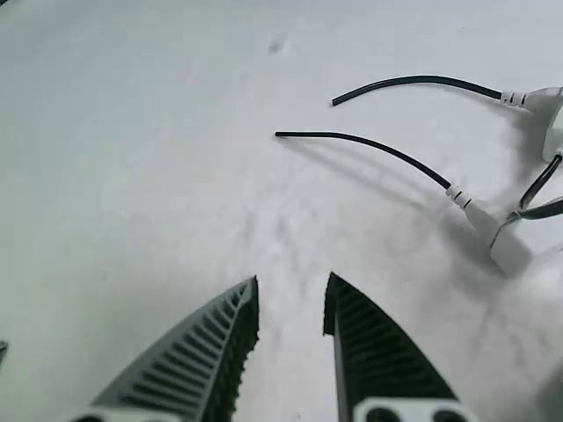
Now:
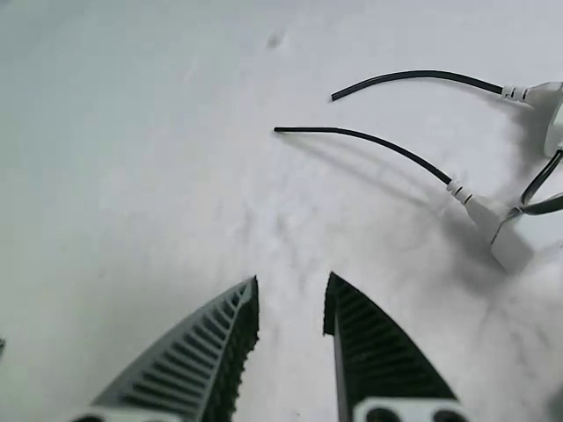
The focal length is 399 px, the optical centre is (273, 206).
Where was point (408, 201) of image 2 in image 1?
[408, 205]
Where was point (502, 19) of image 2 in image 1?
[501, 26]
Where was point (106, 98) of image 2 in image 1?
[109, 101]
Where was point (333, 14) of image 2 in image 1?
[334, 20]
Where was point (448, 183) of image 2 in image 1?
[447, 187]
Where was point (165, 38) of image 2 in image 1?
[168, 42]
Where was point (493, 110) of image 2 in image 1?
[493, 115]
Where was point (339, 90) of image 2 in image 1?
[339, 95]
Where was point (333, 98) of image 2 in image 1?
[334, 103]
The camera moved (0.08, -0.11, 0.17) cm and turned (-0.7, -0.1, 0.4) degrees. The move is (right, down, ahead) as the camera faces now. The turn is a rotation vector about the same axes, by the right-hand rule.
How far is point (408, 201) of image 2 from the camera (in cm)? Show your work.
Match in image 1: (408, 205)
Lens distortion: small
Corrected for the turn = (408, 205) rotated by (0.7, 0.1, -0.4) degrees = (409, 199)
Shift in y = 199 - 201 = -2 px, too small to triangulate
Depth by eye ≈ 21.2 cm
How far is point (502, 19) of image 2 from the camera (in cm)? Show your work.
Match in image 1: (501, 26)
Lens distortion: small
Corrected for the turn = (501, 26) rotated by (0.7, 0.1, -0.4) degrees = (502, 18)
Shift in y = 18 - 19 = -1 px, too small to triangulate
Depth by eye ≈ 26.5 cm
